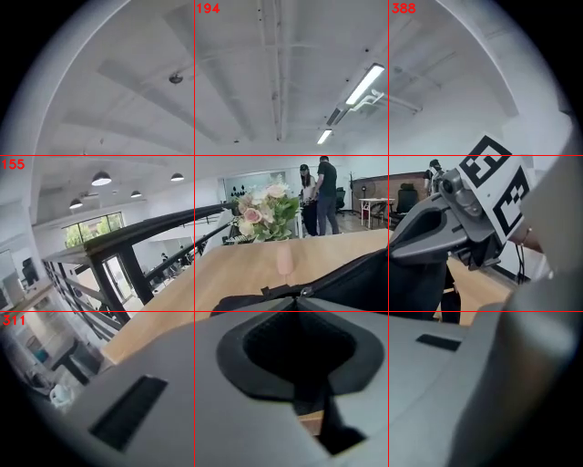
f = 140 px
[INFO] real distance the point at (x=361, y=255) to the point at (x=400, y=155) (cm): 369
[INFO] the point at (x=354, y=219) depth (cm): 425
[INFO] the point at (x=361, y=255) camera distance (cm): 55
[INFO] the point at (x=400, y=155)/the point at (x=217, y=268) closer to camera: point at (x=217, y=268)
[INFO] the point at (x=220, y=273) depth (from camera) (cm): 50
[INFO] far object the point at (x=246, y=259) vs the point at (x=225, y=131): point at (x=225, y=131)
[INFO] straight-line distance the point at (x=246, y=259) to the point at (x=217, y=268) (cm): 14
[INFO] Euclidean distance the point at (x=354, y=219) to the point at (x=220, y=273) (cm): 448
